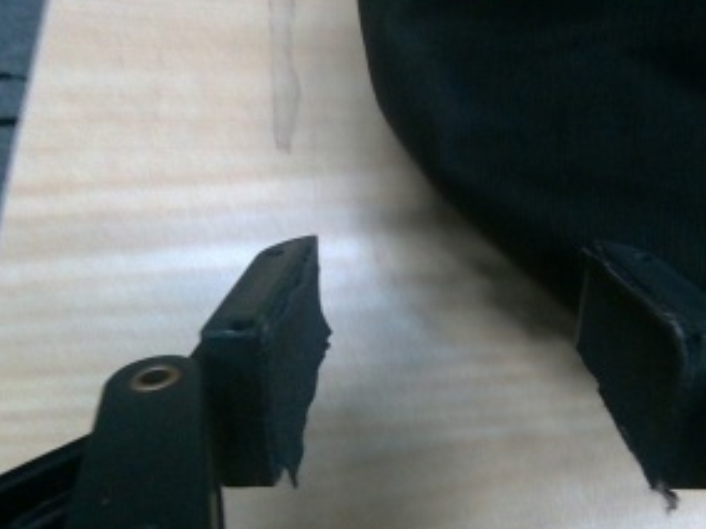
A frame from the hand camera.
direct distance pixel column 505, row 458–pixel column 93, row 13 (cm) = 20
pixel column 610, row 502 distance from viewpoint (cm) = 13
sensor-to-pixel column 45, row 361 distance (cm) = 15
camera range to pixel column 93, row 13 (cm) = 20
